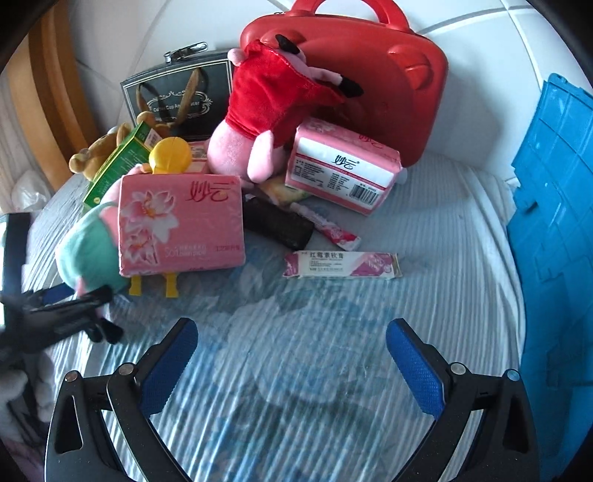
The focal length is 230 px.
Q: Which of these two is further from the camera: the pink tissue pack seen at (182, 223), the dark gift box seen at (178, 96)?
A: The dark gift box
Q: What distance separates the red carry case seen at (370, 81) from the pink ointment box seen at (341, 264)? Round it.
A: 22 centimetres
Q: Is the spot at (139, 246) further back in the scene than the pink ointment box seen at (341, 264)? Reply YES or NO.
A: NO
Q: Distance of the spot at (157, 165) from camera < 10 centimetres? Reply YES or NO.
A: NO
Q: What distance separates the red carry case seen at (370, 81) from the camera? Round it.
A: 21 centimetres
